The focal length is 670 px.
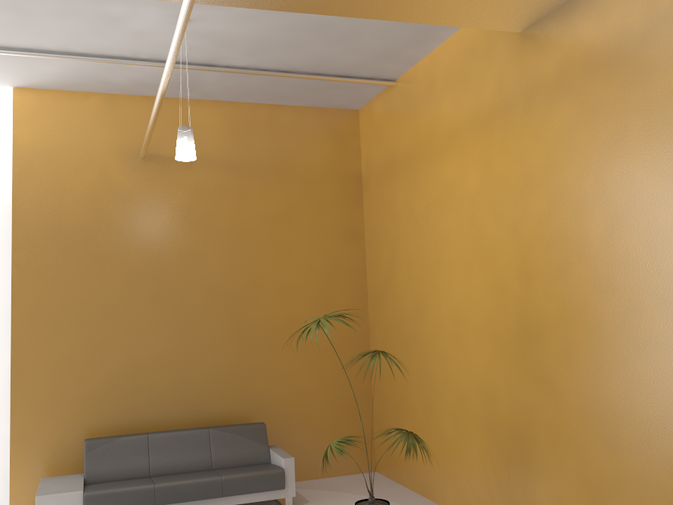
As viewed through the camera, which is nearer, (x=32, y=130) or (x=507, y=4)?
(x=507, y=4)

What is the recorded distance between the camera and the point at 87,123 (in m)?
7.36

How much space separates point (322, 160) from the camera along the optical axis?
8.29 metres

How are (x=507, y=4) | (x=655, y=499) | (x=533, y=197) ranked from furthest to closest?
(x=533, y=197) → (x=507, y=4) → (x=655, y=499)

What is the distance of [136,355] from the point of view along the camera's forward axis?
288 inches

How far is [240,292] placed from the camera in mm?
7772

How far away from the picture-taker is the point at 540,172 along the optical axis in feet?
16.8

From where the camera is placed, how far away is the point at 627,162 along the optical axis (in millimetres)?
4307

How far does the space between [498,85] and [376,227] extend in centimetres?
280

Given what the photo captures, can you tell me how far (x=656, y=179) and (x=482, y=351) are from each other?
91.9 inches

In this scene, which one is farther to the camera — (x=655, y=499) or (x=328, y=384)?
(x=328, y=384)

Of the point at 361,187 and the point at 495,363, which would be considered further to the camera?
the point at 361,187

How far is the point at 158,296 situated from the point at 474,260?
355 centimetres

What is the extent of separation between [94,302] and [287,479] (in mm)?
2793

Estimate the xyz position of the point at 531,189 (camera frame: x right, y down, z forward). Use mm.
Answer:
(1519, -491, 5231)

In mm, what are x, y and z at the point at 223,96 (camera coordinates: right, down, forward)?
(-1321, -1828, 7757)

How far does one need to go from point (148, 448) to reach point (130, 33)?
4.09m

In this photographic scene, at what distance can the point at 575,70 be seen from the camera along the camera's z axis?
475 centimetres

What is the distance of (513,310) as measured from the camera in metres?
5.47

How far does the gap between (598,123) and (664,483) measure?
2.31 meters

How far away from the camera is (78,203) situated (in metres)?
7.25

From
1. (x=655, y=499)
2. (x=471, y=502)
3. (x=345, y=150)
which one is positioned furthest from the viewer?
(x=345, y=150)

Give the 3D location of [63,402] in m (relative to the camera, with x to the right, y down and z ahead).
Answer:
(-2.87, 1.58, 7.01)
